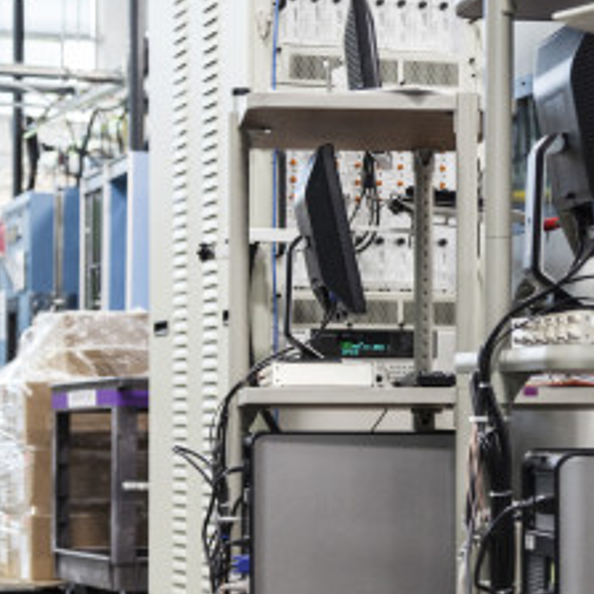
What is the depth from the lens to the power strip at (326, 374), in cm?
343.9
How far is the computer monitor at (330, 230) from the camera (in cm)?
348.6
